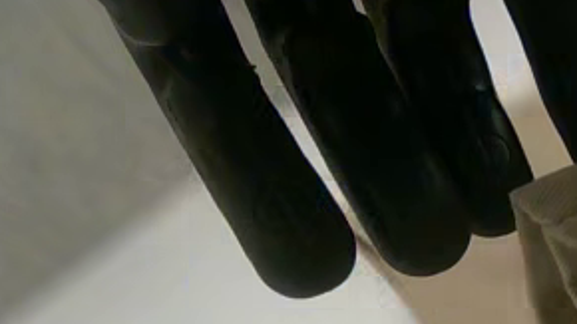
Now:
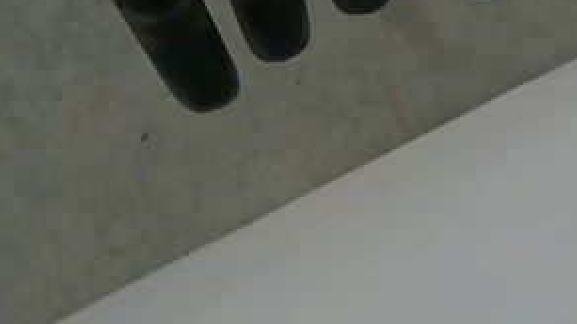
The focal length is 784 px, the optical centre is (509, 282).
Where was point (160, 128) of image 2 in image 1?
[43, 151]
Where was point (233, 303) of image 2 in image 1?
[156, 303]
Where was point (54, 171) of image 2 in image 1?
out of view
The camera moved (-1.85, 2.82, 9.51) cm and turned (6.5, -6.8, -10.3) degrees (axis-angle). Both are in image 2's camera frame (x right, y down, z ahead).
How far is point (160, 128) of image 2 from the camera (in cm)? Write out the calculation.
Same point in image 1: (43, 151)
Lens distortion: small
Without the rotation = (43, 151) rotated by (-6.5, 6.8, 10.3) degrees = (188, 179)
Shift in y = 179 − 128 = 51 px
Pixels from centre = 179 − 282 = -103 px
Depth = (focal length × move down − pixels from centre × move ahead) / shift = (784 × 2.82 − (-103) × 9.51) / 51 = (2210.88 − (-979.53)) / 51 = 3190.41 / 51 = 62.6 cm
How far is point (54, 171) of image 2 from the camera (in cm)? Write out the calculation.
Same point in image 1: out of view, so can't triangulate
Estimated depth ≈ 60.4 cm
